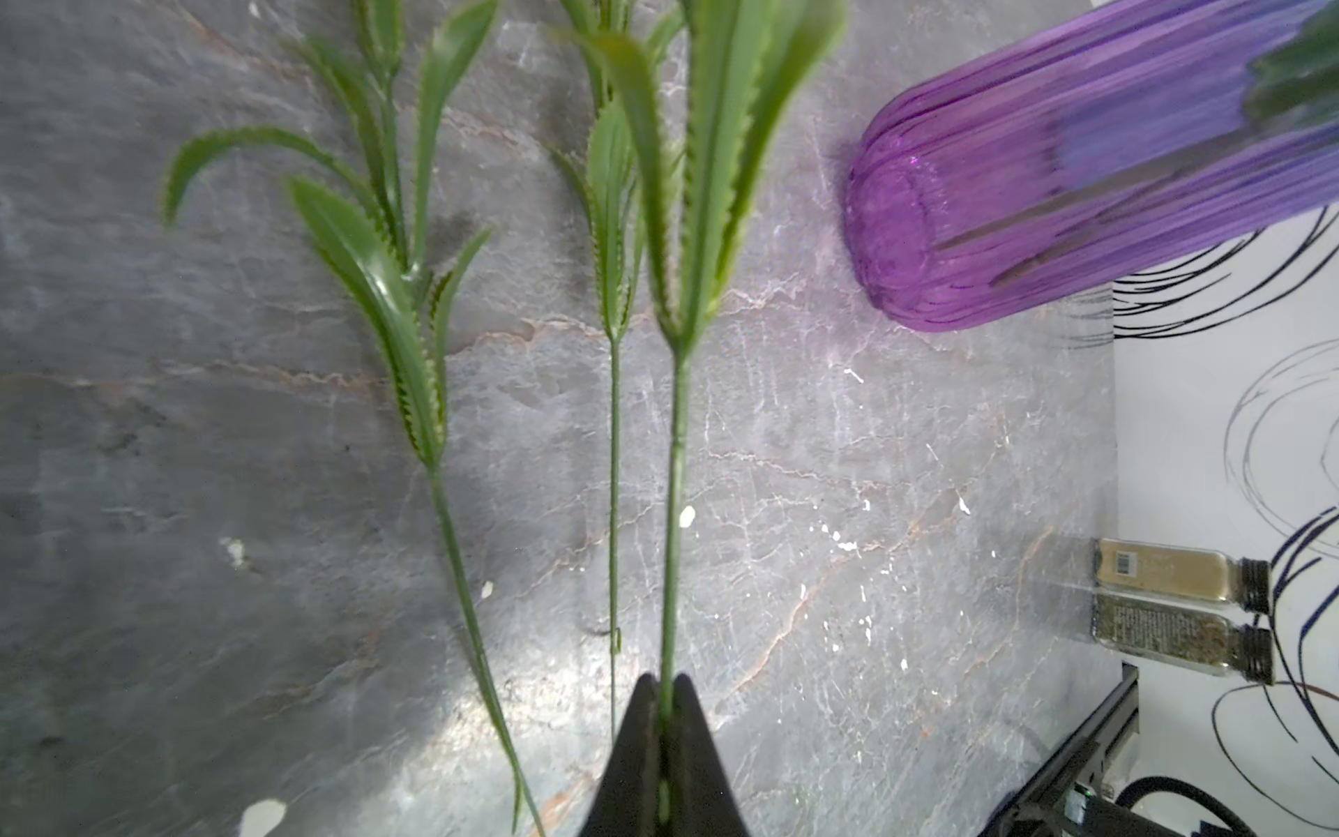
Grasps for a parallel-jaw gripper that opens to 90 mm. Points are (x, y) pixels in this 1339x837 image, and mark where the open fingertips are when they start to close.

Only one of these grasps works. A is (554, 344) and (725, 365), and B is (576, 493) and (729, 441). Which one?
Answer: B

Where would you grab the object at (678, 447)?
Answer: [[607, 448], [702, 414]]

